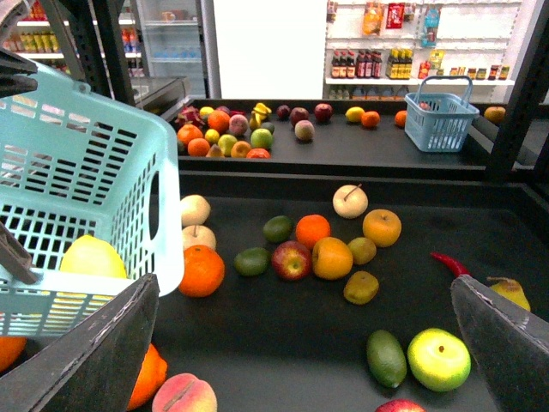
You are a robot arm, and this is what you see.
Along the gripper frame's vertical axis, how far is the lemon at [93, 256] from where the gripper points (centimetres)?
down: 18.8
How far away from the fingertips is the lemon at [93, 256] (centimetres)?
39.2
